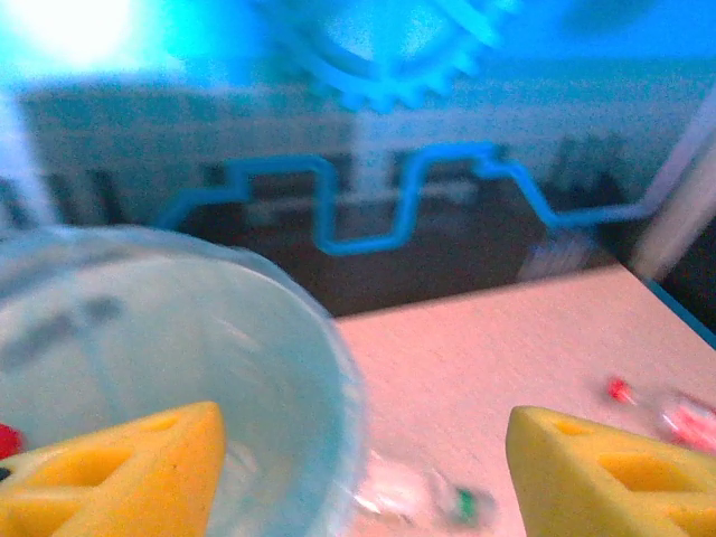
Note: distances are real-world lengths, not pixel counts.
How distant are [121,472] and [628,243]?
36.89 inches

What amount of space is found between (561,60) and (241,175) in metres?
0.40

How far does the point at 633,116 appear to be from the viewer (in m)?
0.61

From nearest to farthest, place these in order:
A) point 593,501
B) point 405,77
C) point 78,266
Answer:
point 593,501 → point 78,266 → point 405,77

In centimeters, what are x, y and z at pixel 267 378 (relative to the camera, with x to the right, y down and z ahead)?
(-8.3, 10.2, 40.0)

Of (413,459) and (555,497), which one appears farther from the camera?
(413,459)

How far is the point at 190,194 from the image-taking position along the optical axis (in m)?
0.48

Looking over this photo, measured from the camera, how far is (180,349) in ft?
1.28

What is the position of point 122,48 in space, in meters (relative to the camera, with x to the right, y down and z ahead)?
(-0.202, -0.188, 0.370)

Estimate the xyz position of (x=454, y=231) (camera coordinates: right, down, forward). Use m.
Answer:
(0.144, -0.055, 0.650)

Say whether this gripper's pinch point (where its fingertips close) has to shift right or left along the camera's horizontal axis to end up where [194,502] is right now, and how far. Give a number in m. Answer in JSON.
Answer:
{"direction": "left", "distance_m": 0.031}

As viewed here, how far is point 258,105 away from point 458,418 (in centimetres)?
46.6

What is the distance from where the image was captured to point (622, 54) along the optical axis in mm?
530

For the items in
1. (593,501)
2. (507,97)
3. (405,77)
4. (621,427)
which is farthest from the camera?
(621,427)

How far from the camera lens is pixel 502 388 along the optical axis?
2.087ft

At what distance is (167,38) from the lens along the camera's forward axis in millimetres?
375

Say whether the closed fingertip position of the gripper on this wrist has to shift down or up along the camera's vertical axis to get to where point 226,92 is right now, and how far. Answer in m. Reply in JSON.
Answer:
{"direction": "up", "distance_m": 0.205}

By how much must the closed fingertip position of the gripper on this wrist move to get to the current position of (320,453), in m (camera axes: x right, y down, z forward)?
(-0.023, 0.073, 0.157)

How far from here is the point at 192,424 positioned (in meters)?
0.08

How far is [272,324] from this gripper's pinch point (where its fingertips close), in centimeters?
27.3

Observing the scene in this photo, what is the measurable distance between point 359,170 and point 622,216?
0.52 meters

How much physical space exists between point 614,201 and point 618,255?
0.16 meters

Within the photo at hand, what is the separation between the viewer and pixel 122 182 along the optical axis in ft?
1.47

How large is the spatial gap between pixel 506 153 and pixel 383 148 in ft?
0.59

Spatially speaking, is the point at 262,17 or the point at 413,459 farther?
the point at 413,459

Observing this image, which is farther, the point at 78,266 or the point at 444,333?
the point at 444,333

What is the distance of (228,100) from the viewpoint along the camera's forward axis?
426 millimetres
